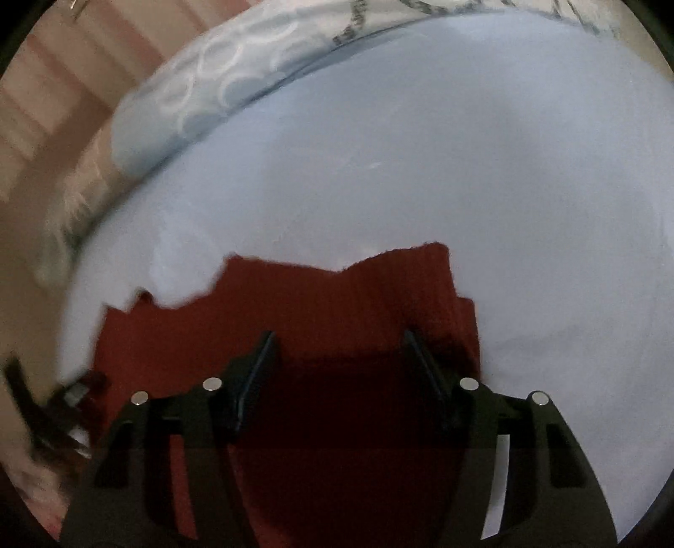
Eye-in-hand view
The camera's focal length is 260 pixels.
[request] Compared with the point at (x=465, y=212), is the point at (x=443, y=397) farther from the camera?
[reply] No
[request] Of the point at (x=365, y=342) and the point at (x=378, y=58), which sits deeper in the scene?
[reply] The point at (x=378, y=58)
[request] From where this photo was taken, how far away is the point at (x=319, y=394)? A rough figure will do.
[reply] About 4in
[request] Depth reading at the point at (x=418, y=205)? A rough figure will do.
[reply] About 6in
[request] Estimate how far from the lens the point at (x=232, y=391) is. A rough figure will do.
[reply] About 3in
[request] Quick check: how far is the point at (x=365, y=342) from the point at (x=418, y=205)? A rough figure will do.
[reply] About 4in
